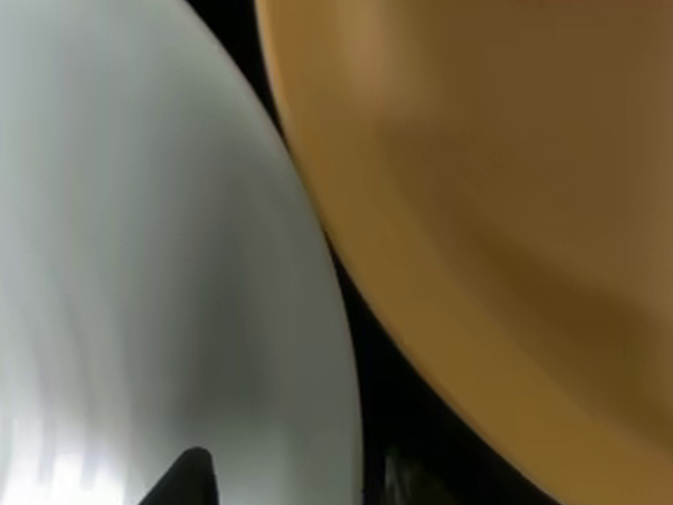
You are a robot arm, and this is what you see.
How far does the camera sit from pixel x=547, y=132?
It's about 109 mm away.

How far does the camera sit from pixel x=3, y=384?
It's about 116 mm away.

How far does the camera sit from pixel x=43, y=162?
It's about 113 mm away.

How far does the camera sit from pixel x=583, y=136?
It's about 109 mm away.

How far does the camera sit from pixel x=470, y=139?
It's about 109 mm away.

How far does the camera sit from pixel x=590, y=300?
It's about 109 mm away.

